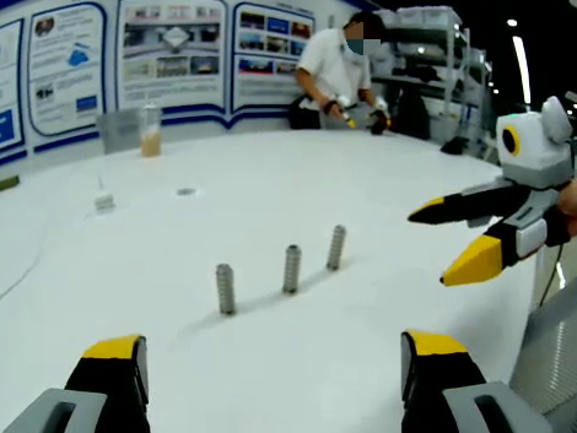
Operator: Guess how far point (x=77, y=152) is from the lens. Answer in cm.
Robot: around 154.2 cm
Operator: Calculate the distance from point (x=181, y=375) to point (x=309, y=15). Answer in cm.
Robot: around 310.5 cm
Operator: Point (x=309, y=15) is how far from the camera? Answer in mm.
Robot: around 2209 mm
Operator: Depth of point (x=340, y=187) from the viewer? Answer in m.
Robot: around 0.588 m
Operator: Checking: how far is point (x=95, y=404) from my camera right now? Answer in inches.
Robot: around 1.8 in
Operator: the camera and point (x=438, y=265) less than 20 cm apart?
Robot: no
